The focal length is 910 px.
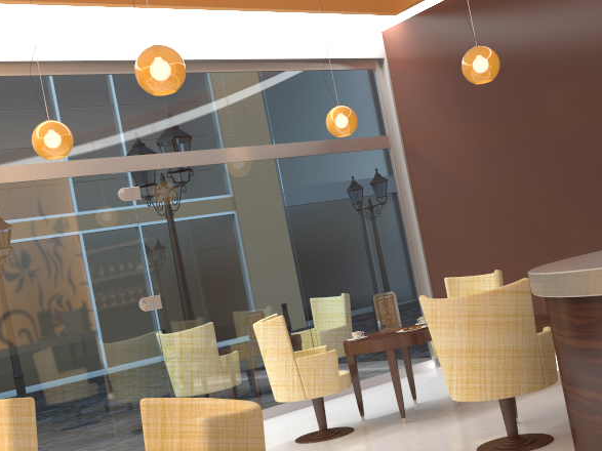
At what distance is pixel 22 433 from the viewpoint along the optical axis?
3.71 metres

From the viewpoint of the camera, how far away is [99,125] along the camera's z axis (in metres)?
8.18

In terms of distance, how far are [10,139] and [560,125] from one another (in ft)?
15.9

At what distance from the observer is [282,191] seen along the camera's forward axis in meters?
9.21

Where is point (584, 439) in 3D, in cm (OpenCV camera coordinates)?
(116, 88, 366)

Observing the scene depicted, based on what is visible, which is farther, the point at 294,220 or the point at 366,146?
the point at 366,146

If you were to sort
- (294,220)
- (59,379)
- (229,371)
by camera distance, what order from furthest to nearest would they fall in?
(294,220), (229,371), (59,379)

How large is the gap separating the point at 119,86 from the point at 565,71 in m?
4.05

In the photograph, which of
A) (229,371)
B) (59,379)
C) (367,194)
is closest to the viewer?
(59,379)

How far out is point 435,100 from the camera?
967 centimetres

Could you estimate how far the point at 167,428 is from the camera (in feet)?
8.33

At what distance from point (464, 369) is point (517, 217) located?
3.90 metres

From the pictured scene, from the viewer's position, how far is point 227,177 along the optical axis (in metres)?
8.86

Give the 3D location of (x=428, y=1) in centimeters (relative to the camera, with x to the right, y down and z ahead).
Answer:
(135, -236, 963)

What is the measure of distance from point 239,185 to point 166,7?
5.90 feet

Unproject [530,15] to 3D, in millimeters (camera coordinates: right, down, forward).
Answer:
(2150, -1961, 8484)

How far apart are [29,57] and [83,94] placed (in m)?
0.56

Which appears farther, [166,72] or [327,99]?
[327,99]

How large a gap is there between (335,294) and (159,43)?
3041 mm

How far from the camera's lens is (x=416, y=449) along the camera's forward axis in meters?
5.98

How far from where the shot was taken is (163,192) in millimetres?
8440

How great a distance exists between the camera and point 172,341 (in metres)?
8.25

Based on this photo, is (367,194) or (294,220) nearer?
(294,220)
